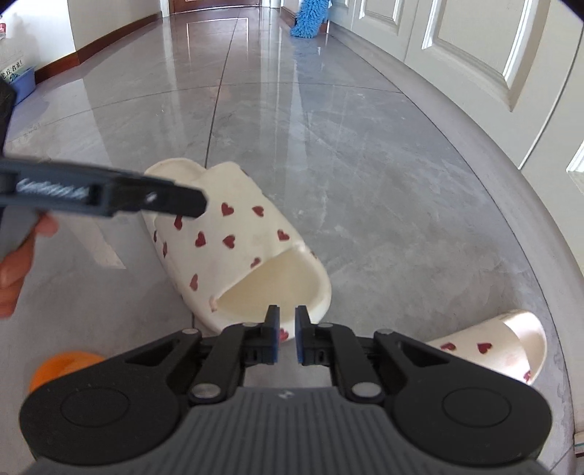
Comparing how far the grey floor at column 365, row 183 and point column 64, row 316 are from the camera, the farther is the grey floor at column 365, row 183.
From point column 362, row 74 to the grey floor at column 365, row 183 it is 472 mm.
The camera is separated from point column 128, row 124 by 423 mm.
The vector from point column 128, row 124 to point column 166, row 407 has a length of 537 mm.
